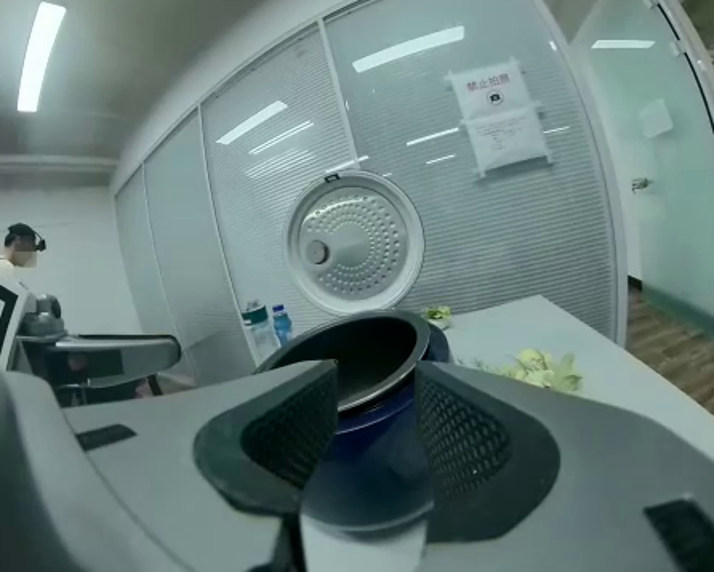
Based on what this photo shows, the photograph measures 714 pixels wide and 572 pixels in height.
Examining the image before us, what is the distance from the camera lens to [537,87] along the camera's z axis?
25.41 inches

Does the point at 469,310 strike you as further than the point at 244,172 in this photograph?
No

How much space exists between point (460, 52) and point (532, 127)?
1.557 feet

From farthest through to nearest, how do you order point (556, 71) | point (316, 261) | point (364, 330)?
point (556, 71)
point (316, 261)
point (364, 330)

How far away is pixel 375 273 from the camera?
1.424 feet

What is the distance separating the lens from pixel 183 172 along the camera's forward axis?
60.35 inches

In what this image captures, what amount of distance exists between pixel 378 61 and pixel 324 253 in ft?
3.568

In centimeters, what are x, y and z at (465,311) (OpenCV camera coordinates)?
(49.5, 12.9, 106.4)

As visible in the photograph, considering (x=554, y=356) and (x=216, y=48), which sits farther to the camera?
(x=216, y=48)

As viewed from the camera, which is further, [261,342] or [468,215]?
[468,215]

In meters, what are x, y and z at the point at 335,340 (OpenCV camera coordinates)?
(-0.037, 0.094, 0.419)

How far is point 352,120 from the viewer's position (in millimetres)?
986

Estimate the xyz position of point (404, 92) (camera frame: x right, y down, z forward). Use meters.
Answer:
(0.208, -0.868, 0.862)

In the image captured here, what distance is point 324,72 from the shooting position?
0.955m

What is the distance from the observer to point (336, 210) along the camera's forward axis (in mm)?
427

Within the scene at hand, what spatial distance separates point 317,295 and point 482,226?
0.814 meters

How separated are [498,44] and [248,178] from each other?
4.941 ft

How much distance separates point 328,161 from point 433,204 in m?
0.555

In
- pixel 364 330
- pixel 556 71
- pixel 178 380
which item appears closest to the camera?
pixel 364 330

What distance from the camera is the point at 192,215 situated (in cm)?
158.5

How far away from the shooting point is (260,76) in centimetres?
109.4

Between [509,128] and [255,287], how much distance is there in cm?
162.2

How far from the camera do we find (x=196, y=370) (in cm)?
214.9
